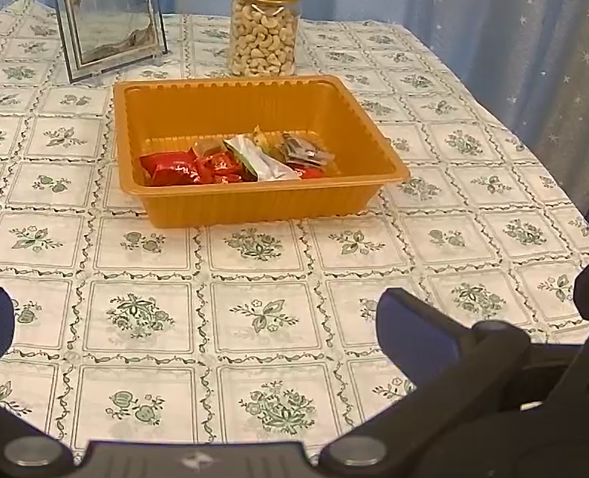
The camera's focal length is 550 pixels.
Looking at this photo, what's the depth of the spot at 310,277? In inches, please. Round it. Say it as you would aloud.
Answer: nineteen inches
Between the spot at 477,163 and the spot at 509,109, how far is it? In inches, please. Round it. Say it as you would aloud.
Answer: twenty-five inches
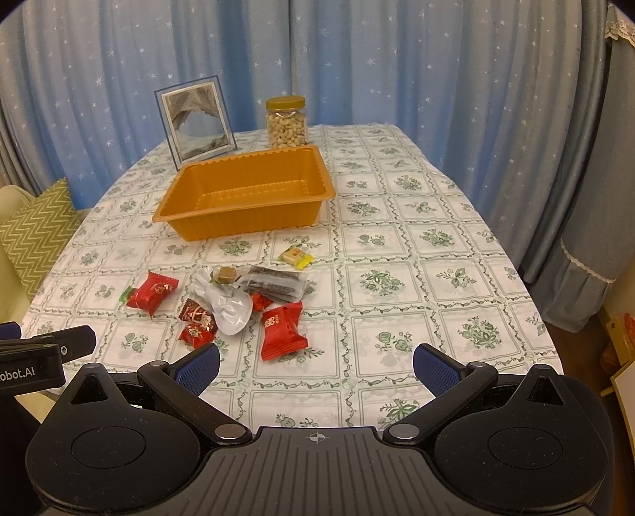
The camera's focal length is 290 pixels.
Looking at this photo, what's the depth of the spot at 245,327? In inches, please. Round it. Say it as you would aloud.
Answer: thirteen inches
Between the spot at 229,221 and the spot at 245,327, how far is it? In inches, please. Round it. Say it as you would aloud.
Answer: seven inches
